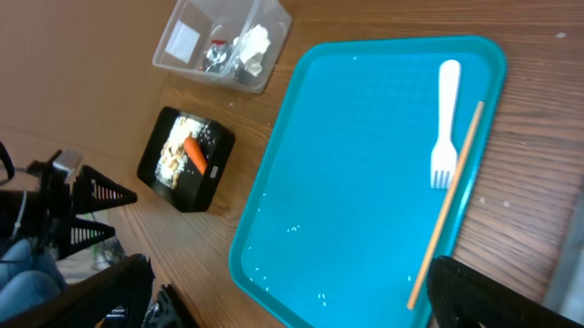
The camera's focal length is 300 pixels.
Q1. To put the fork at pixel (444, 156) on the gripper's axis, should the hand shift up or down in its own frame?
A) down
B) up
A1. A

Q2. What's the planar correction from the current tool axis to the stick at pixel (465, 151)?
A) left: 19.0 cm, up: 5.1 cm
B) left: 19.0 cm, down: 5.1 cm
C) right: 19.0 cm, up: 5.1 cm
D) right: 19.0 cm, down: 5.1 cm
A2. D

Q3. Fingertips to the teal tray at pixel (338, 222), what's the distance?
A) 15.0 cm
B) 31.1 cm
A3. B

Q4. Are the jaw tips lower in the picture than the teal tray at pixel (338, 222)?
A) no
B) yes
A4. B

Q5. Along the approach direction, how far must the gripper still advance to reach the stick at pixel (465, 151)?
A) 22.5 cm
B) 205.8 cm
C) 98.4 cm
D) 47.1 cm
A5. A

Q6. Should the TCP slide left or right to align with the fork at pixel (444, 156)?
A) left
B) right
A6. B

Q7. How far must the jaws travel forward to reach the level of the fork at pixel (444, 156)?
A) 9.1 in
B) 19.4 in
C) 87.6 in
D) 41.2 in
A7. A

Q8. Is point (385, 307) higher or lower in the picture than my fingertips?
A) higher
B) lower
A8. B

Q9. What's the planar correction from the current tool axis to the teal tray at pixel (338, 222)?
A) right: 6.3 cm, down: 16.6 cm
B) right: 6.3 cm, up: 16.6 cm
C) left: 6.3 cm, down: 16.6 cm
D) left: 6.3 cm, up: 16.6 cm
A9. A

